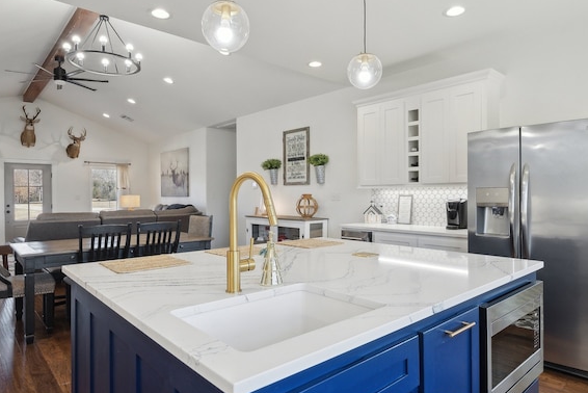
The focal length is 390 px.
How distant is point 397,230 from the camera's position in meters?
3.77

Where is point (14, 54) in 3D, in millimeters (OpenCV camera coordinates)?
(-4398, -2229, 6111)

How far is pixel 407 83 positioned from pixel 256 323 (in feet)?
12.5

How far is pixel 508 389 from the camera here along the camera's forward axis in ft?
5.00

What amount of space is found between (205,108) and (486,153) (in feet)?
17.7

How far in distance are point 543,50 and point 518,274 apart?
106 inches

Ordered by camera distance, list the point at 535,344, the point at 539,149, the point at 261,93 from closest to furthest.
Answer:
the point at 535,344 → the point at 539,149 → the point at 261,93

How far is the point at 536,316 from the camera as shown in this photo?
1735 millimetres

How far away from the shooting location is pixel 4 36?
5.26 meters

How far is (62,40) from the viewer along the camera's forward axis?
19.4 ft

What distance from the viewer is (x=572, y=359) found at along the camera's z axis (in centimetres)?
268

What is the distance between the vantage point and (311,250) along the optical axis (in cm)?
225

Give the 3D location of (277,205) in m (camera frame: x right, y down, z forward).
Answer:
(-0.26, 0.14, 6.39)

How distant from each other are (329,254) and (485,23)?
96.2 inches

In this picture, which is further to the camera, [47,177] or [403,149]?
[47,177]

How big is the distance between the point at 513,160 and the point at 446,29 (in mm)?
1258

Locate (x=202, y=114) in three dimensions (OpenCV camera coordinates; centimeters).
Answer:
(-178, -158, 756)

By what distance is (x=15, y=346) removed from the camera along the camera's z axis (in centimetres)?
319

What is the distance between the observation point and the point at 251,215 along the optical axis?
629 centimetres

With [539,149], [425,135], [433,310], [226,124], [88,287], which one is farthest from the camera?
[226,124]

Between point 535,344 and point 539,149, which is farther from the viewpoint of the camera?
point 539,149

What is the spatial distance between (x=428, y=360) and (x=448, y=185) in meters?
2.95

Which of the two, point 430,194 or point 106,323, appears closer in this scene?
point 106,323
